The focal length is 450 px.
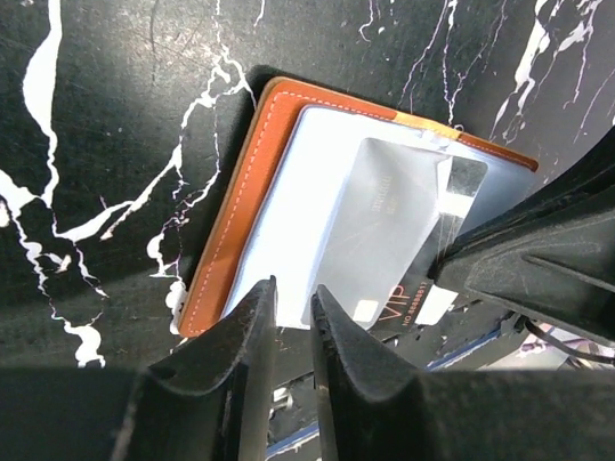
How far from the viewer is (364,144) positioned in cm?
15.8

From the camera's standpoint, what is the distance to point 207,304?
6.60 inches

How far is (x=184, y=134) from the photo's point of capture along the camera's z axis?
0.128 metres

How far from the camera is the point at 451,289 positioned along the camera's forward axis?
7.40 inches

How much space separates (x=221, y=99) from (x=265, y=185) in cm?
3.3

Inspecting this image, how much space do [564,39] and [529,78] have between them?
0.023m

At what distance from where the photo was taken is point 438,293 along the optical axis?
0.206m

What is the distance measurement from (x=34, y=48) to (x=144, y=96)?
0.087ft

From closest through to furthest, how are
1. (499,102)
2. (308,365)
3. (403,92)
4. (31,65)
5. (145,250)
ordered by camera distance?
(31,65) < (145,250) < (403,92) < (499,102) < (308,365)

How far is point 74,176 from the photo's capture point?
0.384 ft

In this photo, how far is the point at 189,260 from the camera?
0.157 meters

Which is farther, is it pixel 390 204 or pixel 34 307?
pixel 390 204

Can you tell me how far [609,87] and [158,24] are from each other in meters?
0.267

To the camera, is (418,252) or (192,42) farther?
(418,252)

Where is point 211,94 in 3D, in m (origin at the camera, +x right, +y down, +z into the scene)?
(-0.027, -0.038, 0.126)

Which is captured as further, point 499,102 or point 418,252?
point 499,102

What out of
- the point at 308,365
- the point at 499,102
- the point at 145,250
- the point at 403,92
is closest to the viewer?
the point at 145,250

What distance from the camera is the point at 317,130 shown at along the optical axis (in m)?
0.144

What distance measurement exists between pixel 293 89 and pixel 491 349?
1.300 feet

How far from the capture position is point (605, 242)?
0.177 m

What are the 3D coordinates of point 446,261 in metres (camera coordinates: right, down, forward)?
(0.057, 0.013, 0.183)

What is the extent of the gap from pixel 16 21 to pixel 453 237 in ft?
0.526

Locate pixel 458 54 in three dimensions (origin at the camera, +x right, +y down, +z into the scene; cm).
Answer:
(5.8, -6.8, 17.4)
